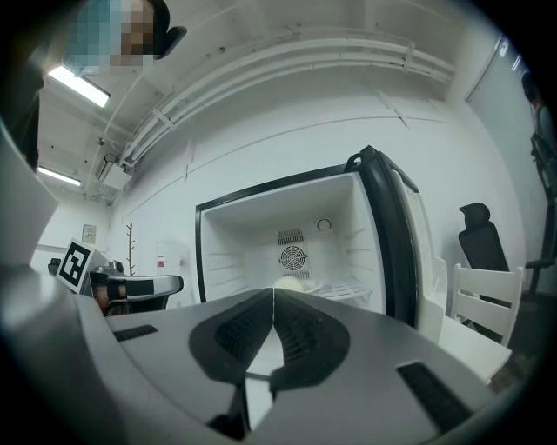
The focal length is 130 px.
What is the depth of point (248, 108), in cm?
125.3
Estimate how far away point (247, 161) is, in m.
1.121
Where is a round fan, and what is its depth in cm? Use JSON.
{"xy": [292, 257], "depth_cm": 41.7}
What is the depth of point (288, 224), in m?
0.452
